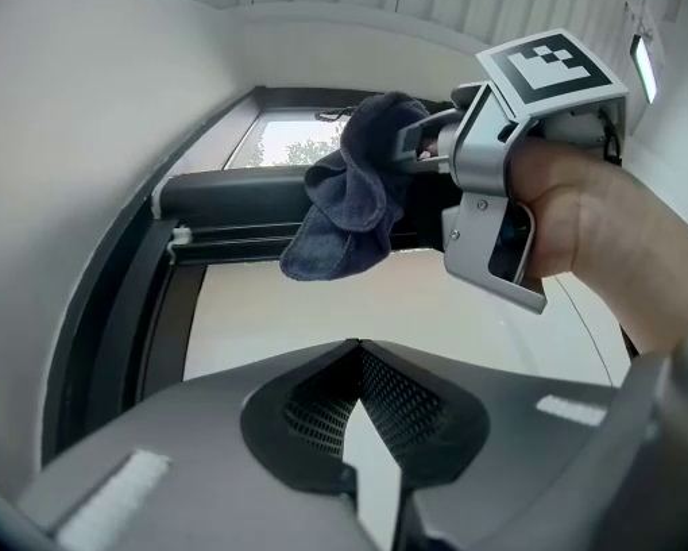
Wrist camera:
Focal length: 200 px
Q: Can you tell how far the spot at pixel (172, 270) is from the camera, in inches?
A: About 6.7 inches
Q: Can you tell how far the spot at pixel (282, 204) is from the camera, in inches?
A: About 7.6 inches
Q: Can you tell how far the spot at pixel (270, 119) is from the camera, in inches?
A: About 27.4 inches
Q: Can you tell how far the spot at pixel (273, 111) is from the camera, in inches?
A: About 27.3 inches
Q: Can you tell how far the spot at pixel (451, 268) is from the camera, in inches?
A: About 4.1 inches
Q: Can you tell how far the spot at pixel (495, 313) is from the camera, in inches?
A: About 9.6 inches
